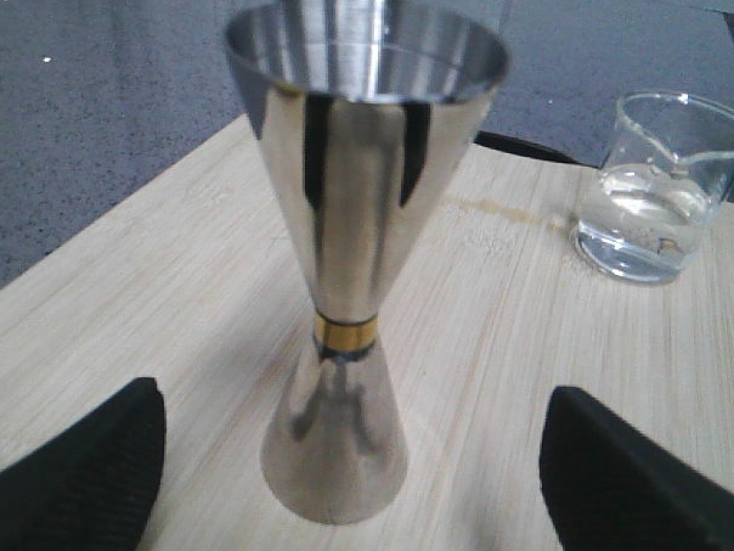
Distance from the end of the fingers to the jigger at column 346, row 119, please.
6.1 centimeters

